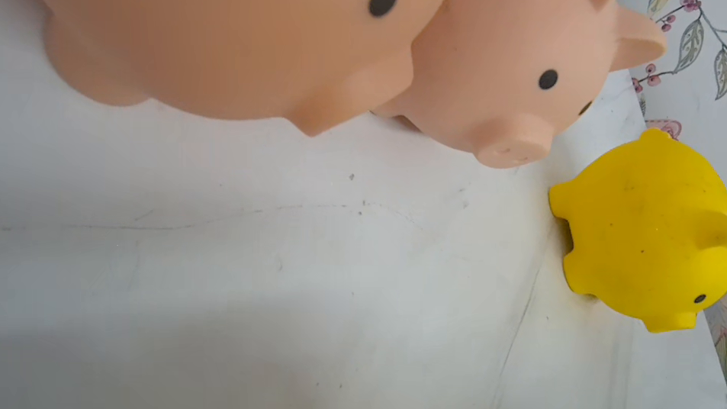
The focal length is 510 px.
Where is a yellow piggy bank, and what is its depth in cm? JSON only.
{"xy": [663, 246], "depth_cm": 29.6}
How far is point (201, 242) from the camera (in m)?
0.142
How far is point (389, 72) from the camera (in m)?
0.125
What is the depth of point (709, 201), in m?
0.300
